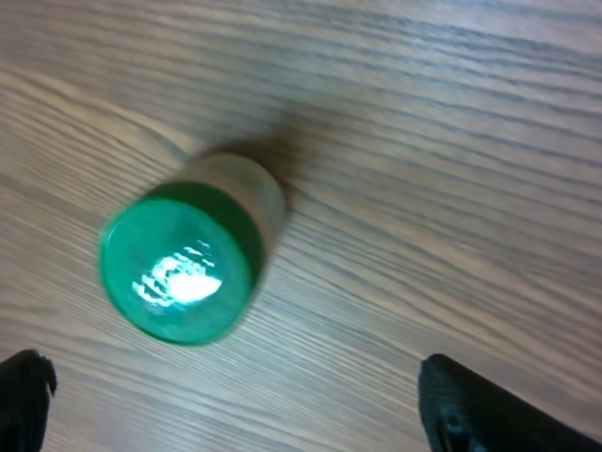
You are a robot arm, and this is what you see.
> State the distance between the gripper fingertips and the green lid. No need to be exact. Say it as you would aloud.
six centimetres
